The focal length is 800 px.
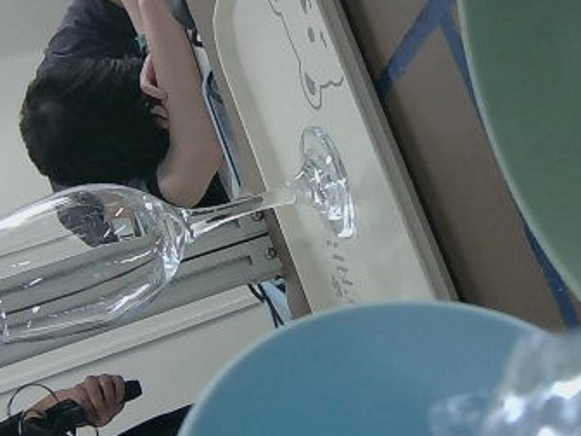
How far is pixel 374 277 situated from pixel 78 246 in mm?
160

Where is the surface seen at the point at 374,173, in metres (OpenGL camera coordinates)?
(0.042, 0.022, -0.404)

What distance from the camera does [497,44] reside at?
17.4 centimetres

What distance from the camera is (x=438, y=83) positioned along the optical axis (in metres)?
0.316

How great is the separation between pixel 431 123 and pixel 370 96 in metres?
0.044

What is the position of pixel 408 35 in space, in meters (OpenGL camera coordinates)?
(0.049, 0.075, -0.327)

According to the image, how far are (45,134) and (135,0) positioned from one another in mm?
262

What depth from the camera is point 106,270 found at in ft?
1.407

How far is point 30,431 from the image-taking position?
1219mm

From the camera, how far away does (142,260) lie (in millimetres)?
435

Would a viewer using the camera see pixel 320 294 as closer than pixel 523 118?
No

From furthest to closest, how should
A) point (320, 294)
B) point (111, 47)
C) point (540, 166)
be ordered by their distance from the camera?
point (111, 47), point (320, 294), point (540, 166)

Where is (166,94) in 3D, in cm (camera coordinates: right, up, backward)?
(-18.6, 18.7, -123.0)

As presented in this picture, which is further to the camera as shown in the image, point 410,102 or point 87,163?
point 87,163

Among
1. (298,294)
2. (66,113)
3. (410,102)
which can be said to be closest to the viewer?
(410,102)

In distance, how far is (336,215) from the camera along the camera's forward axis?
475 millimetres

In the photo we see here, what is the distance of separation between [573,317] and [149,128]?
3.448 feet

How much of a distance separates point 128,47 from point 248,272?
0.928 metres

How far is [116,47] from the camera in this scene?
4.814 feet

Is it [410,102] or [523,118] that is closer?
[523,118]

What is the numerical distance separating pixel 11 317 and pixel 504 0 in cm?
33.1

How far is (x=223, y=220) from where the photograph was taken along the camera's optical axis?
1.525 ft

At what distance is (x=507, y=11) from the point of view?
0.564ft
